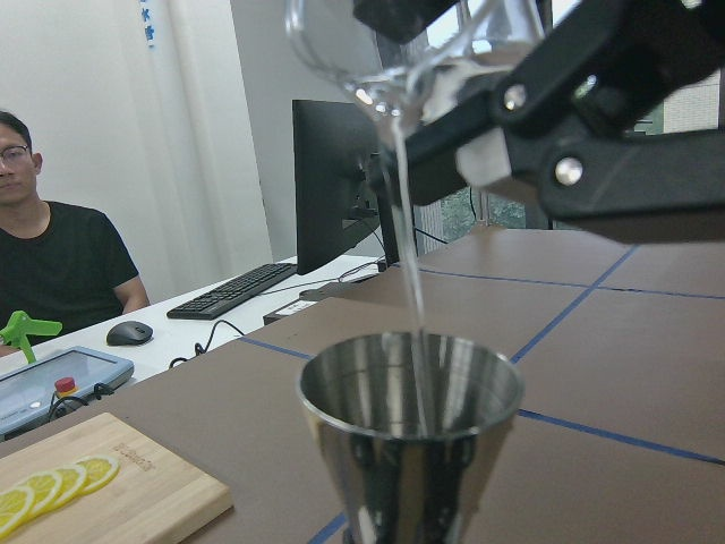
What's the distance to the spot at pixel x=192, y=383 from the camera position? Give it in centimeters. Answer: 66.6cm
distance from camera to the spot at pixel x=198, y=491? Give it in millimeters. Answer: 426mm
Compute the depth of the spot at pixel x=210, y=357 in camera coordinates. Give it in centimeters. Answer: 74.3cm
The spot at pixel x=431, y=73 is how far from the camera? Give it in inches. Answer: 4.7in
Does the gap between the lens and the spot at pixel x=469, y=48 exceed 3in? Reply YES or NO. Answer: YES
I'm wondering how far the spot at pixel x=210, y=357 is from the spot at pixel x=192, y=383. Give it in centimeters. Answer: 8.0cm
